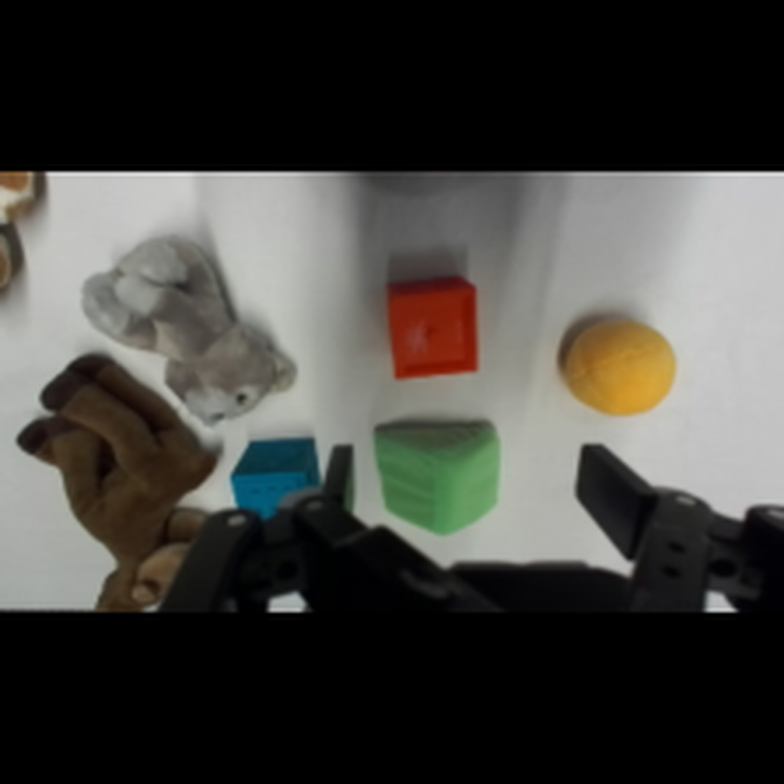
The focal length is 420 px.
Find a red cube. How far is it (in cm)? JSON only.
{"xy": [432, 327], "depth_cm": 28.0}
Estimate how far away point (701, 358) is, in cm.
34.0
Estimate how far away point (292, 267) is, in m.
0.312
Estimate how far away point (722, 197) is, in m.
0.297
